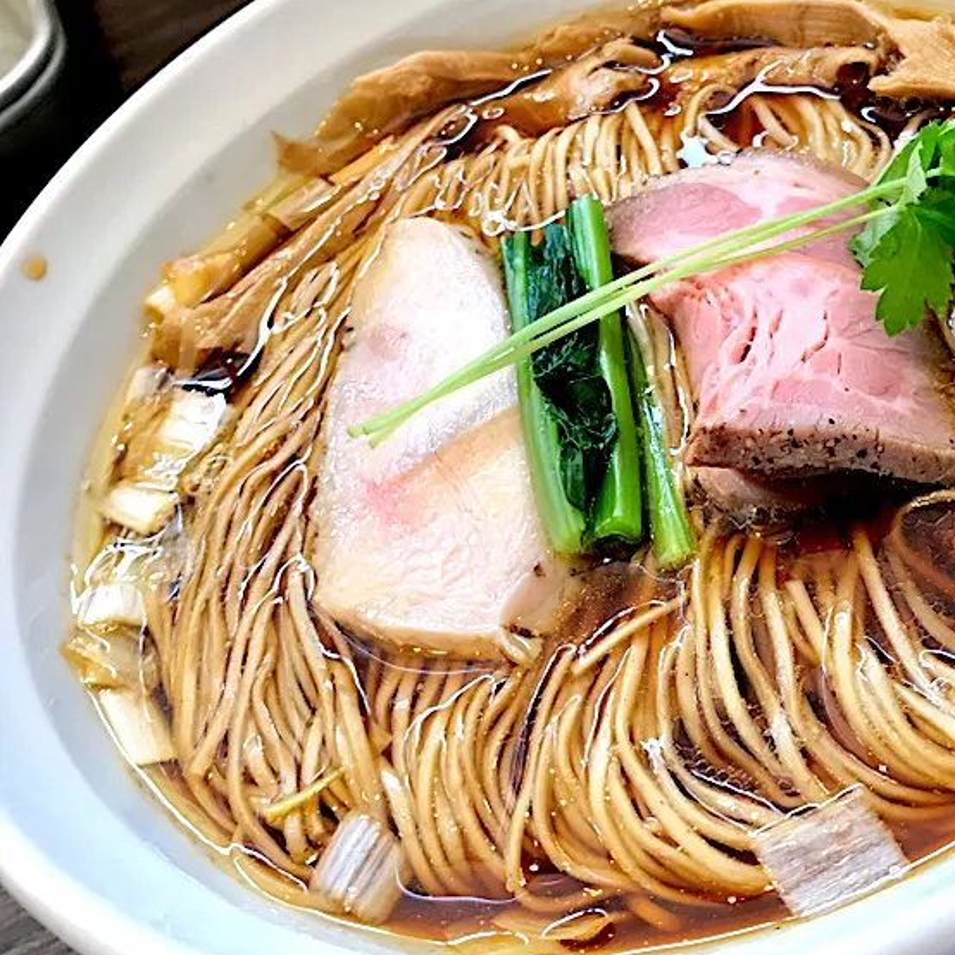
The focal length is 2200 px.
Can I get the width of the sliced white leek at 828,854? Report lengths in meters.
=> around 0.017 m
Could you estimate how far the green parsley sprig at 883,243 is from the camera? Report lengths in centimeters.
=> around 31.1 cm
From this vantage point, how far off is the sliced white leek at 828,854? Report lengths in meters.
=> around 0.285 m
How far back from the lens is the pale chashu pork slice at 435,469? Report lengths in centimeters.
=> around 32.5 cm
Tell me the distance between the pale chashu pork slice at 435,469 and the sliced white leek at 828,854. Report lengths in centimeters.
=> around 8.3 cm
